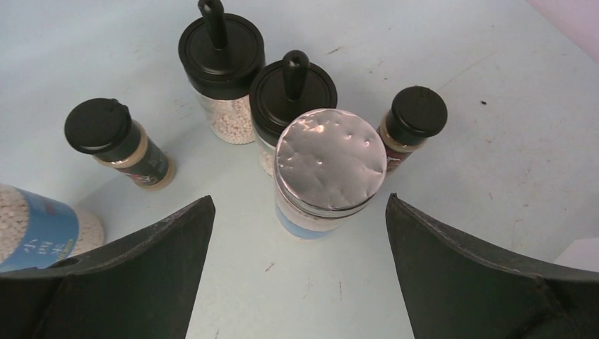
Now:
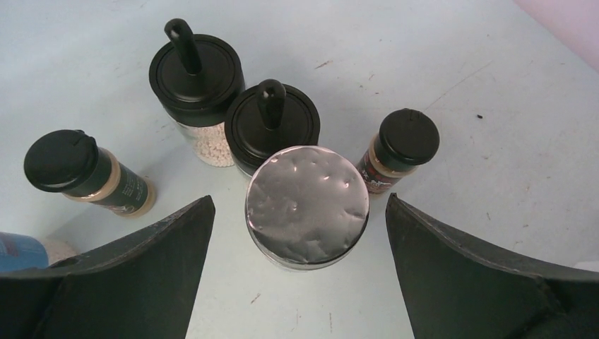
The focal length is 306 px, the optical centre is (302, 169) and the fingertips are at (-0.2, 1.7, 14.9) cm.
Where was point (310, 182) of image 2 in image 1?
[334, 140]
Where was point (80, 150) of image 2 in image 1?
[115, 116]
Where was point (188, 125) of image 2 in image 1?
[212, 98]
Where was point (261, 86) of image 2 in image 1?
[286, 57]
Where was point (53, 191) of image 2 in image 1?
[88, 152]
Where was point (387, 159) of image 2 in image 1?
[399, 132]
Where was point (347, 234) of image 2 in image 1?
[367, 185]
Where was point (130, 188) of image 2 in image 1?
[154, 158]
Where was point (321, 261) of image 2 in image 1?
[344, 209]
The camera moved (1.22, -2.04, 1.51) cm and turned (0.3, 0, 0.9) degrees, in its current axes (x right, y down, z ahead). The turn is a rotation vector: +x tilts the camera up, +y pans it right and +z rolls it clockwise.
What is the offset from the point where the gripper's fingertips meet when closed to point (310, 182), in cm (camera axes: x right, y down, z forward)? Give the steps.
Match in image 1: (334, 140)
Lens distortion: small
With the camera's turn undone = (334, 140) rotated by (-0.3, 0, -0.9) degrees = (334, 141)
Disparity in y = 141 - 182 = -41 px
Pixels from centre = 141 - 169 = -28 px
Depth = (focal length * move down - pixels from centre * move ahead) / disparity = (306 * (-2.04) - (-28) * 1.51) / (-41) = (-624.24 - (-42.28)) / (-41) = -581.96 / (-41) = 14.2 cm
Right of the camera = (x - centre x) * depth / focal length = (310 - 302) * 14.2 / 306 = 0.4 cm
Down from the camera = (y - centre y) * depth / focal length = (182 - 169) * 14.2 / 306 = 0.6 cm
Offset = (right, down, depth) - fingertips = (0.4, 0.6, 14.2) - (-0.2, 1.7, 14.9) = (0.6, -1.1, -0.7) cm
Would the fingertips close on that exact spot? maybe
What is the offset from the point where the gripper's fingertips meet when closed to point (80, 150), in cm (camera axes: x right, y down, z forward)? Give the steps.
Match in image 1: (115, 116)
Lens distortion: small
With the camera's turn undone = (115, 116) rotated by (-0.3, 0, -0.9) degrees = (114, 121)
Disparity in x = 114 - 80 = 34 px
Pixels from centre = 114 - 302 = -188 px
Depth = (focal length * move right - pixels from centre * move ahead) / disparity = (306 * 1.22 - (-188) * 1.51) / 34 = (373.32 - (-283.88)) / 34 = 657.2 / 34 = 19.3 cm
Right of the camera ≈ -14.2 cm
Down from the camera ≈ -1.2 cm
Offset = (right, down, depth) - fingertips = (-14.2, -1.2, 19.3) - (-0.2, 1.7, 14.9) = (-14.0, -2.9, 4.4) cm
Would the fingertips close on that exact spot? no
